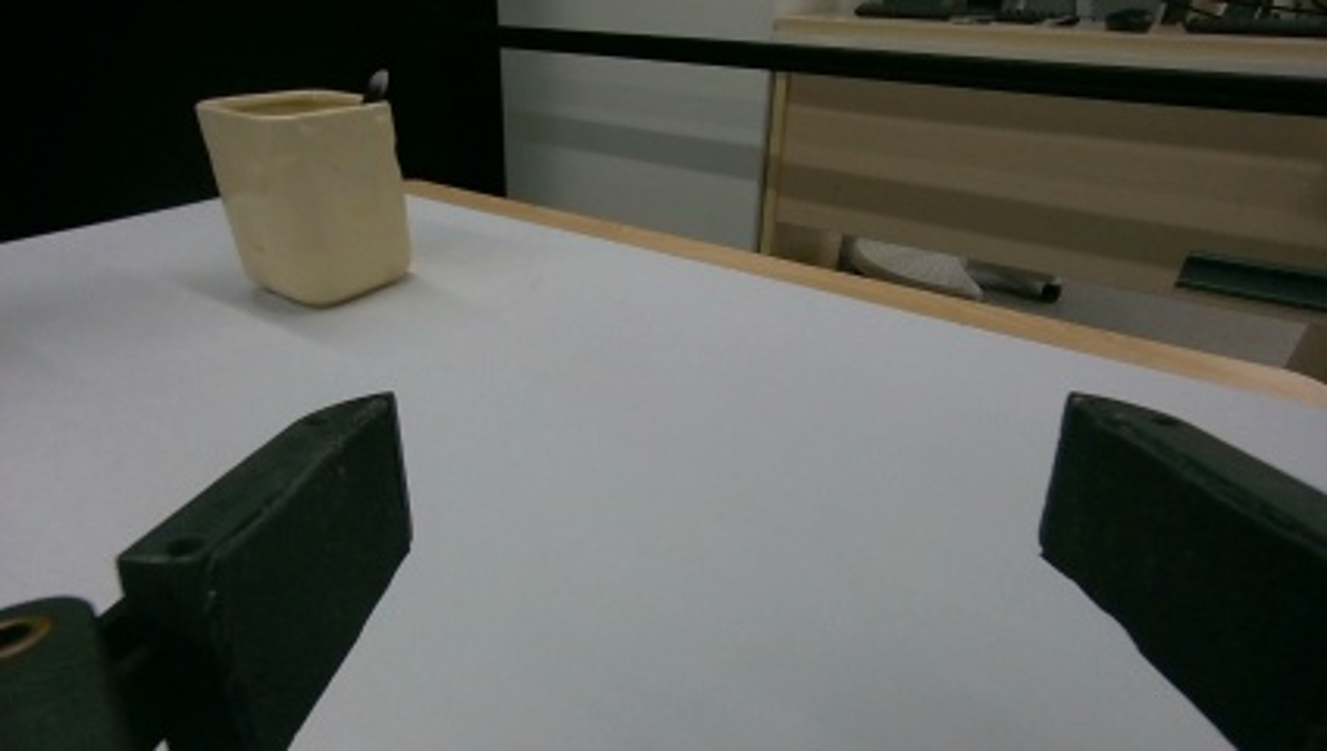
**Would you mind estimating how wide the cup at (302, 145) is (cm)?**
Measured across, the cup at (302, 145) comes to 9.7 cm.

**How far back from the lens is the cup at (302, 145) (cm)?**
From the viewpoint of this photo, the cup at (302, 145) is 35.5 cm away.

